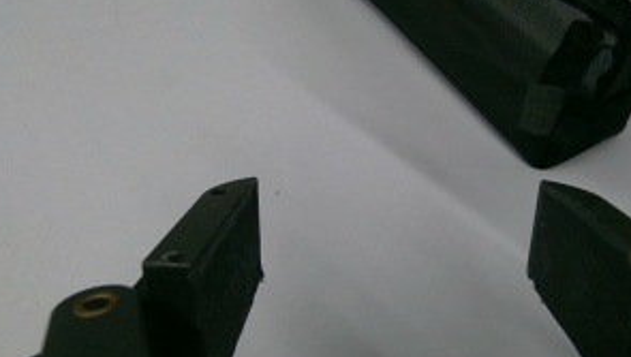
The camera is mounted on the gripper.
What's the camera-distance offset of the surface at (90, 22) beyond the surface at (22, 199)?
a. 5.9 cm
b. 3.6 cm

a. 5.9 cm

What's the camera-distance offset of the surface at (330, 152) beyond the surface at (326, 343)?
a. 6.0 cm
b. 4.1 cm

b. 4.1 cm

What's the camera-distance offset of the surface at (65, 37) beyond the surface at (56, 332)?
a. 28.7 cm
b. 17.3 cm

b. 17.3 cm

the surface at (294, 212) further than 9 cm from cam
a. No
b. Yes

b. Yes

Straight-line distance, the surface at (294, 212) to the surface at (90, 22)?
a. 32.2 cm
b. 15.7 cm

b. 15.7 cm

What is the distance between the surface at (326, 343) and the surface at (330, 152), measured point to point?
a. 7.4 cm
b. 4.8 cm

a. 7.4 cm

